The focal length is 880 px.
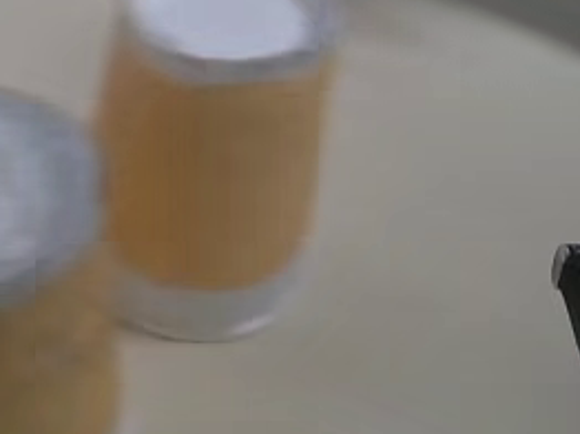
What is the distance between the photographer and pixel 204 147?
192 millimetres

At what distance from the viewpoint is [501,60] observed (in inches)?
13.69

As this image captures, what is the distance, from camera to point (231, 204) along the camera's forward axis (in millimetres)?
204

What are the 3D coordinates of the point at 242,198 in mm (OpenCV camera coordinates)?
(-11, -4, 205)

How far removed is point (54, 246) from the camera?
0.141m

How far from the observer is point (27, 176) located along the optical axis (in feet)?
0.481

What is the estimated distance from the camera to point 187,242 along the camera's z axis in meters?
0.207

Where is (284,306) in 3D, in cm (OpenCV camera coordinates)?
(-0.2, 2.4, 24.0)

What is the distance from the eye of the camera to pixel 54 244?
14.1 cm

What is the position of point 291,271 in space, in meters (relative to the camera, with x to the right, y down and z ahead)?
(0.000, 0.014, 0.237)

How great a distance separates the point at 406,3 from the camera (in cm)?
36.4

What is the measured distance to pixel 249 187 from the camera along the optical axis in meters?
0.204
